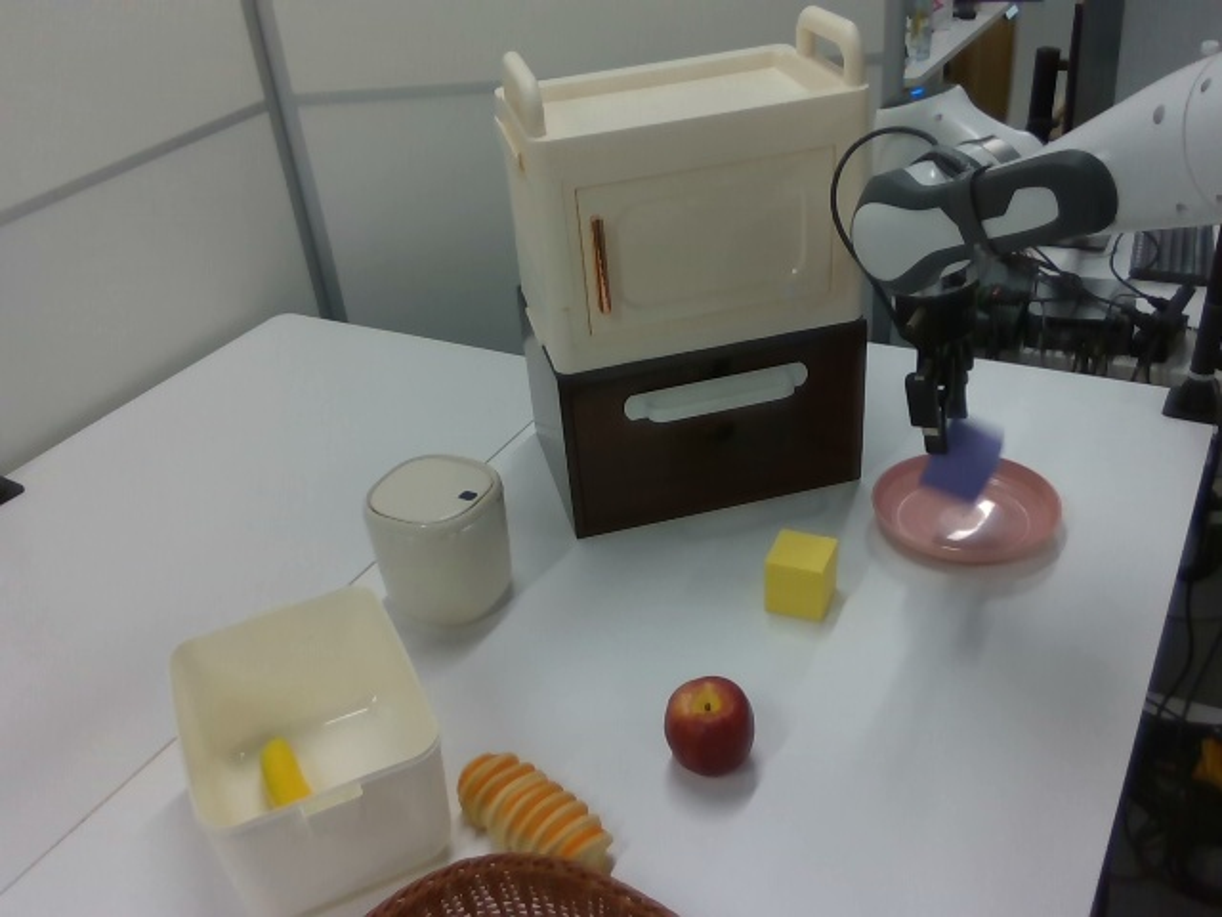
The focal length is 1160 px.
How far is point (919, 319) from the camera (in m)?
1.116
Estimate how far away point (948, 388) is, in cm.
114.6
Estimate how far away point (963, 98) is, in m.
1.014
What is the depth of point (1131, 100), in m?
0.787
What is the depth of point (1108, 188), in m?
0.785
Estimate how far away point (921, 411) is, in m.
1.161
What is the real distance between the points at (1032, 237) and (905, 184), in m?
0.131
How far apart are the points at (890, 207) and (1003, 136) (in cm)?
13.0
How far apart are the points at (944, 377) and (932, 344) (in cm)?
4.3
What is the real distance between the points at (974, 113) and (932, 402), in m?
0.271
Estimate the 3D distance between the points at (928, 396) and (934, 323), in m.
0.069
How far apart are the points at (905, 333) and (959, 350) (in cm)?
6.6
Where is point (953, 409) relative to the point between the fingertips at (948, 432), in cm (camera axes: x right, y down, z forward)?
1.2, -2.5, 2.1
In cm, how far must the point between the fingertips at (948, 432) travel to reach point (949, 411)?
3.5
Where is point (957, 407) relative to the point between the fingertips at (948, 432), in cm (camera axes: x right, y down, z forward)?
1.5, -2.7, 1.7
